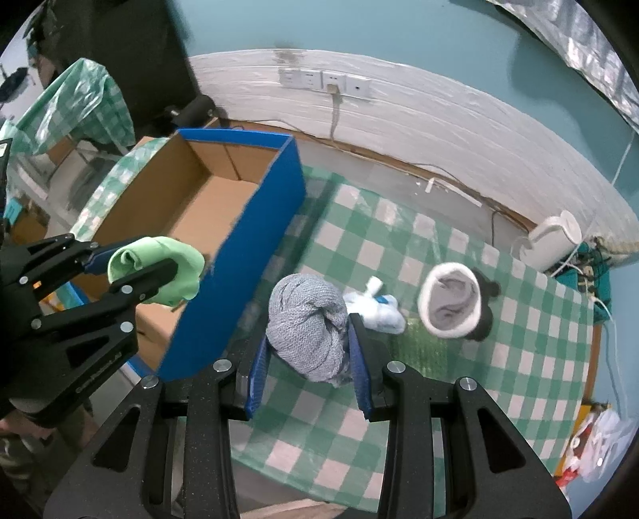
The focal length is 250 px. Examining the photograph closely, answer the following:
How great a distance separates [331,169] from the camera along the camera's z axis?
2.886 ft

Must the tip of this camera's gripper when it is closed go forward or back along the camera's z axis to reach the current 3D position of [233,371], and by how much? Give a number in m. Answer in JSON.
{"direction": "back", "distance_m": 0.054}

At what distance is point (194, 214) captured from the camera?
0.380m

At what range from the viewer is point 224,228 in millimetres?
360

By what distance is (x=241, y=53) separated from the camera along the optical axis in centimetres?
66.9

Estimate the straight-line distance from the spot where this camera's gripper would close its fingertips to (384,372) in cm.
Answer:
6.0

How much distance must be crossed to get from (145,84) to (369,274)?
1.105 metres

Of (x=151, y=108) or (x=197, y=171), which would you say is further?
(x=151, y=108)

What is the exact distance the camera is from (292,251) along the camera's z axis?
1.055 ft

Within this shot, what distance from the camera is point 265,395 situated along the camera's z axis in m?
0.248

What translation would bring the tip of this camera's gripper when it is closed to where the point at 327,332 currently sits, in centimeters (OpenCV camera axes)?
(0.7, -0.3, -1.9)

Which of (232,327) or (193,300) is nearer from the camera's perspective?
(193,300)

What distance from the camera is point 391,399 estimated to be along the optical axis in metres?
0.066

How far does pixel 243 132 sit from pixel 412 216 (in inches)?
10.22

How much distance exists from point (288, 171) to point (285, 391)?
0.260 meters

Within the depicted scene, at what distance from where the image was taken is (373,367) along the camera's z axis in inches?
3.08

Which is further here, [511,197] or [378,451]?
[511,197]

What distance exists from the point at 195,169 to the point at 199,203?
2.89 inches

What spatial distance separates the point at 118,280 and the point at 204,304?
100 mm

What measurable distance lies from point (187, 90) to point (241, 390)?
127.5 centimetres

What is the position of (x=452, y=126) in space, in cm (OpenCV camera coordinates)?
(44.8, -41.4, 59.6)

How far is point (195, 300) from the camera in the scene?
0.192 metres

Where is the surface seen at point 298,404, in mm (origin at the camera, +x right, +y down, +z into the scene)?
(-12, 167, 248)

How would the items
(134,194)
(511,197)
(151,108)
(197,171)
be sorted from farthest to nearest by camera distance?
(151,108)
(511,197)
(197,171)
(134,194)

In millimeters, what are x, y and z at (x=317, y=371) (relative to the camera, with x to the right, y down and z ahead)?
(4, 52, 105)

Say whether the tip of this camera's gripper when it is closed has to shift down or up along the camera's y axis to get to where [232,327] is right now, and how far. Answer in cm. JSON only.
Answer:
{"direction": "down", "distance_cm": 4.5}

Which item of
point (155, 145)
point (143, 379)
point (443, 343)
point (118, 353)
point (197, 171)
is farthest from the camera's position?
point (155, 145)
